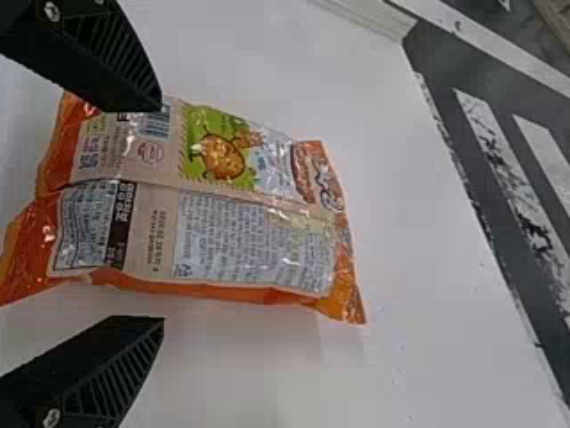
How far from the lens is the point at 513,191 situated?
2.352 meters

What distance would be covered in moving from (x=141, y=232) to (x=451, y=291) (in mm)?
329

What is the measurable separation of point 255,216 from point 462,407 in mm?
258

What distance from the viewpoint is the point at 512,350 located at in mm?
407

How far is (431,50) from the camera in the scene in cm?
284.3

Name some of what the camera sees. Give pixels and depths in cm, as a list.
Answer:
- orange bag (225, 241): 24.0 cm

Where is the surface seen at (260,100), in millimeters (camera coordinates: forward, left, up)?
(419, 25, 122)

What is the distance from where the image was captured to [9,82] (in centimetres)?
29.2

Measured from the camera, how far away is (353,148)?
1.489 feet

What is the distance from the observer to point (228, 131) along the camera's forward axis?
0.279 m

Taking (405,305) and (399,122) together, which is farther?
(399,122)

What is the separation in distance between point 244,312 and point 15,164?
0.602 ft

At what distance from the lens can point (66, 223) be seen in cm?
21.3

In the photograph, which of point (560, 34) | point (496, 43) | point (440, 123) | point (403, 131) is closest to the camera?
point (403, 131)

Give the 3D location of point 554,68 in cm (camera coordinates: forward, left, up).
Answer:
(460.0, -336.4, 181.4)

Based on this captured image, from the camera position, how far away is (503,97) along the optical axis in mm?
3129

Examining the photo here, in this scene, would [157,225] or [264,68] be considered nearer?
[157,225]

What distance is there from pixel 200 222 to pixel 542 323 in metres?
2.088
